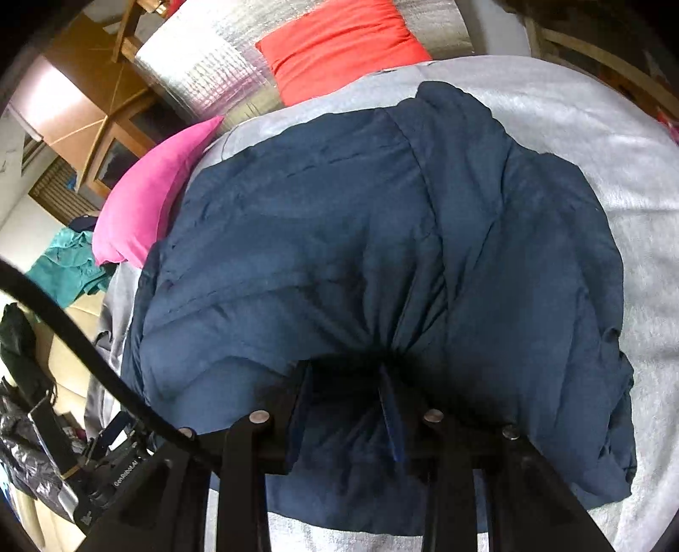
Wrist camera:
If I'm looking through this camera, how far away is the garment at [340, 221]? No need to be exact.
Answer: 141mm, roughly.
If I'm looking through this camera, how far away is the spot at [503, 414]? No need to be exact.
Answer: 89mm, roughly.
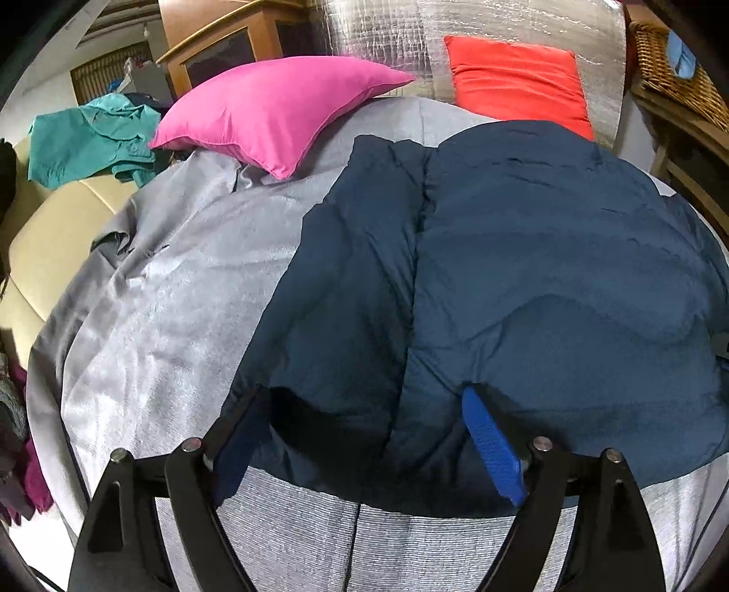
If I'm looking through this camera, how far away is the large navy garment at [523, 255]? No need to be exact.
Answer: 118mm, roughly.
If I'm looking through this camera, how far away is the spot at [177, 400]? No need to be exact.
Answer: 155mm, roughly.
